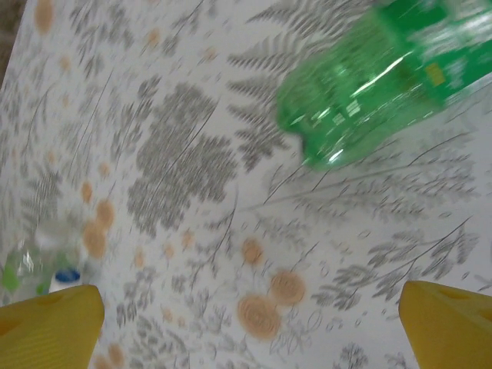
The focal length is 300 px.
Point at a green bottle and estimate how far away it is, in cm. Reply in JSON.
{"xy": [413, 57], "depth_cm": 11.8}
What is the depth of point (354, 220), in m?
0.198
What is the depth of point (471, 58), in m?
0.113
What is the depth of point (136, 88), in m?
0.284
